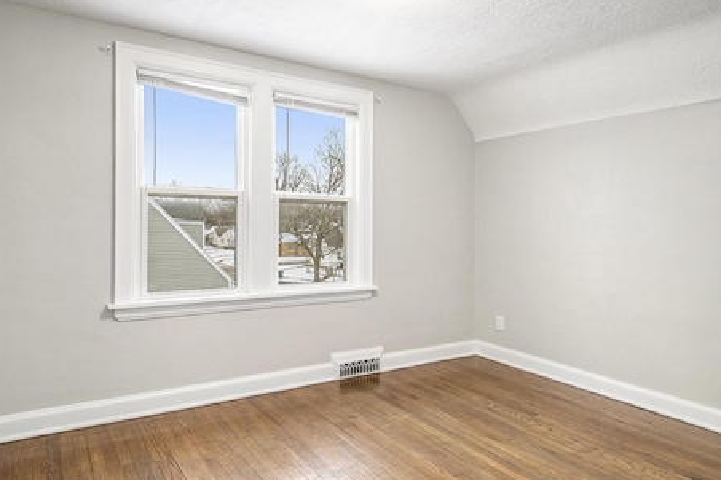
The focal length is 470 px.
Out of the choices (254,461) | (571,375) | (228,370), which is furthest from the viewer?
(571,375)

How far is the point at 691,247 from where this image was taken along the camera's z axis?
327 cm

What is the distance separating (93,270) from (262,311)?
1170 mm

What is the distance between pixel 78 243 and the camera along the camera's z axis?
266 cm

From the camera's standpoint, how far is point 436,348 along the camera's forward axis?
435cm

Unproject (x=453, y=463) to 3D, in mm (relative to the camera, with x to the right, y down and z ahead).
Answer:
(482, 1179, 2505)

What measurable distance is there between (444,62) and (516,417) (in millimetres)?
2553

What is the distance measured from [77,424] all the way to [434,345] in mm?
2925

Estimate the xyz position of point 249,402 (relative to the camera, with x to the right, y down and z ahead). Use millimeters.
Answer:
(-778, 1129, 3174)

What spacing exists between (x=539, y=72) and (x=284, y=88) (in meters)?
1.94

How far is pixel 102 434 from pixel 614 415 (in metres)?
3.26

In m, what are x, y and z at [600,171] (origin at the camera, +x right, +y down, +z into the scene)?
(1.83, -0.53, 3.75)

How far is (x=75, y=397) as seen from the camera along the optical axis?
265 cm

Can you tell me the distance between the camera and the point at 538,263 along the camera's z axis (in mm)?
4168

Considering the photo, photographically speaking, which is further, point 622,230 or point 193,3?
point 622,230

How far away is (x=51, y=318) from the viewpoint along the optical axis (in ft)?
8.42

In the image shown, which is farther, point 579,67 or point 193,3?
point 579,67

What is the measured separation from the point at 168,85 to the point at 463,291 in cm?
315

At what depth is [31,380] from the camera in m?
2.51

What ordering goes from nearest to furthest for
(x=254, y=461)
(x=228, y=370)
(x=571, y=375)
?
1. (x=254, y=461)
2. (x=228, y=370)
3. (x=571, y=375)

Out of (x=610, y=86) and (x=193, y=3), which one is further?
(x=610, y=86)

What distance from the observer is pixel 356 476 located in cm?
232

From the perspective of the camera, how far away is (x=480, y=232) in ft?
15.2
